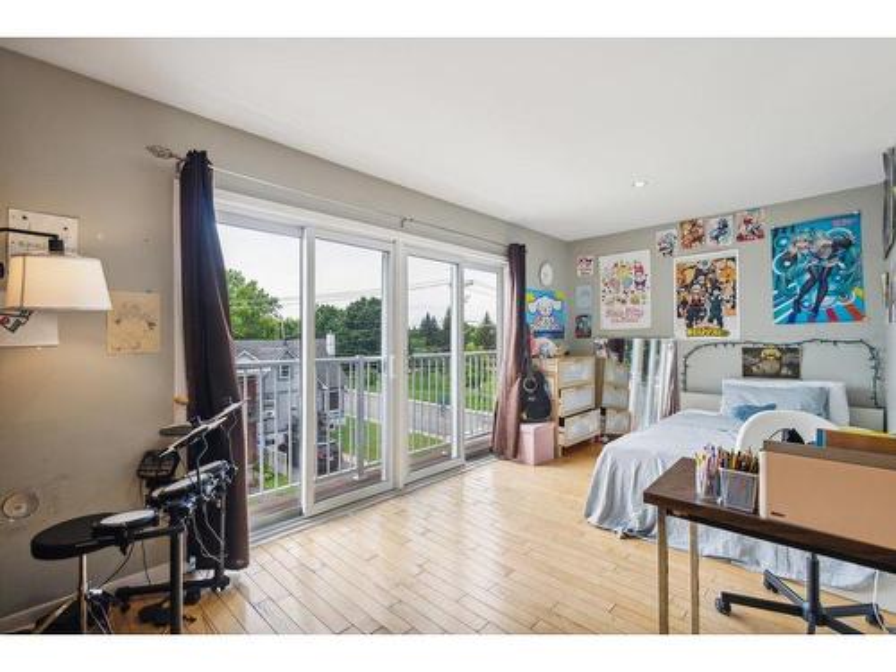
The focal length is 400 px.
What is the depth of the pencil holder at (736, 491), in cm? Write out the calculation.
Edge pixels: (738, 470), (738, 510)
True span ≈ 12.5 cm
Apparent span = 510 - 470 = 40 px
Depth = focal length × true span / apparent span = 400 × 12.5 / 40 = 125.0 cm
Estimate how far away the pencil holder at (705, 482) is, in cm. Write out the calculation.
Edge pixels: (707, 468), (707, 502)
True span ≈ 11.3 cm
Apparent span = 502 - 468 = 34 px
Depth = focal length × true span / apparent span = 400 × 11.3 / 34 = 132.9 cm
